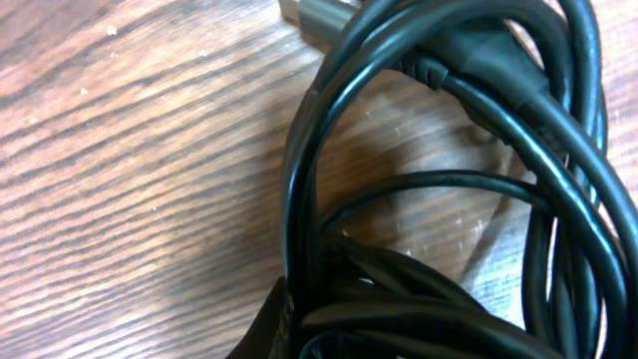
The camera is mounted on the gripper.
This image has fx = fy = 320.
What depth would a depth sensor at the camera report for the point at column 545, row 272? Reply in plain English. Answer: The distance from the camera to the point at column 545, row 272 is 80 mm.
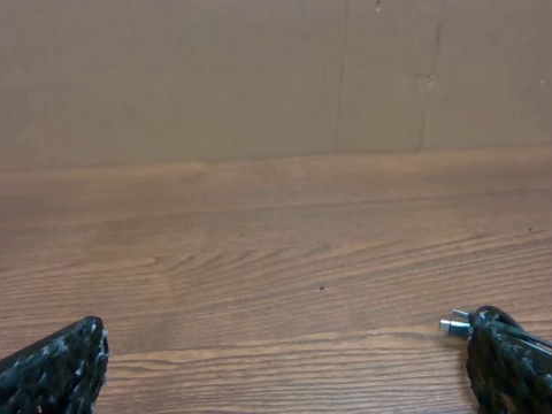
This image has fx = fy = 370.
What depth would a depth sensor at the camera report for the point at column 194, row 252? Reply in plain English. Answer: The distance from the camera to the point at column 194, row 252 is 406 mm.
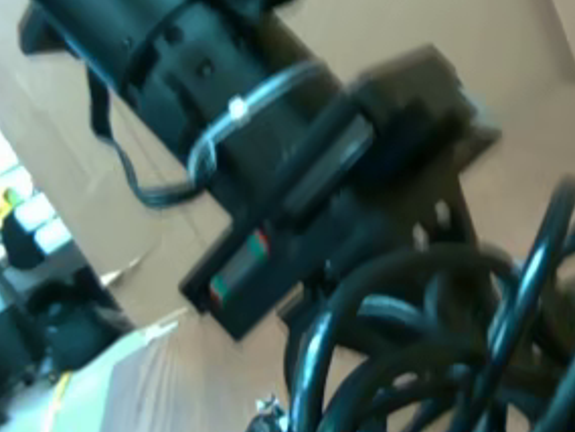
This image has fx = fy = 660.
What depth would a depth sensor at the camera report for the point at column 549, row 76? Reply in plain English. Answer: The distance from the camera to the point at column 549, row 76 is 1009 mm.
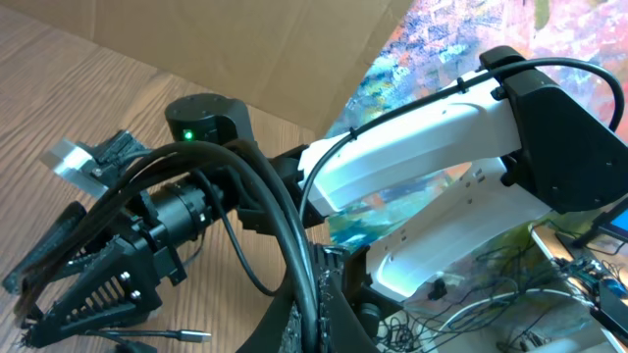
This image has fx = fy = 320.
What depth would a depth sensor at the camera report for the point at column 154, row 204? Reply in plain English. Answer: The distance from the camera to the point at column 154, row 204 is 250 mm.
